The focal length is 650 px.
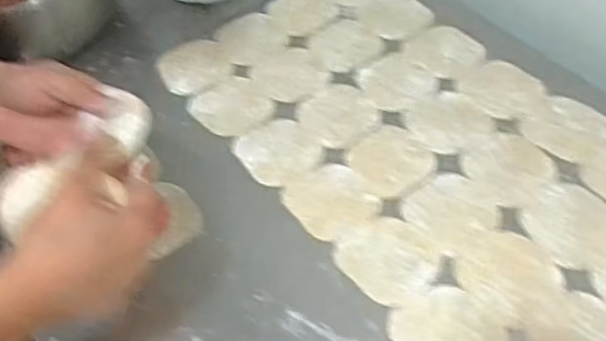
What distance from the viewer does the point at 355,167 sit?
2.151ft

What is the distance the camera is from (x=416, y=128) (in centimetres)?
69.1

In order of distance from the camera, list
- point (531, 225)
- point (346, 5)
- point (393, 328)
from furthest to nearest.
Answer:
1. point (346, 5)
2. point (531, 225)
3. point (393, 328)

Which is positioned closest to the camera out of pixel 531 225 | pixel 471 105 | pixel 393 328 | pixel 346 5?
pixel 393 328

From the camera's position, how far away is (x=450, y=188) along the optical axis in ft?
2.09

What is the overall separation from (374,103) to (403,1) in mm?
177

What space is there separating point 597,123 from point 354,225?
0.28 metres

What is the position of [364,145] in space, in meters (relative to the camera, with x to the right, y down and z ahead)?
(0.063, -0.026, 0.675)

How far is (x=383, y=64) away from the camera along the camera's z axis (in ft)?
2.46

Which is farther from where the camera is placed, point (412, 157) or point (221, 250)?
point (412, 157)

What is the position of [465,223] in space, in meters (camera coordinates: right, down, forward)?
(0.151, 0.049, 0.613)

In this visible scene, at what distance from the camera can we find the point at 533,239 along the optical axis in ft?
1.96

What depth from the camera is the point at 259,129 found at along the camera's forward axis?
2.280ft

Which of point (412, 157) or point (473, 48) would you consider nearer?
point (412, 157)

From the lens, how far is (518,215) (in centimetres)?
61.5

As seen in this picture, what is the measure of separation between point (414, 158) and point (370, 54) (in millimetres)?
160

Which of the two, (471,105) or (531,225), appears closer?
(531,225)

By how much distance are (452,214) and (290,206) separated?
6.05 inches

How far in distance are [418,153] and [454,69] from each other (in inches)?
5.27

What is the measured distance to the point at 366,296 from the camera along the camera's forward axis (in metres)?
0.57

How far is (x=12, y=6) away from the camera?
2.296 feet

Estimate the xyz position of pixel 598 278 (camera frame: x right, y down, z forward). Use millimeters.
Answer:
(253, 93, 571)

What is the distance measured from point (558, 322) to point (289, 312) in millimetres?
222
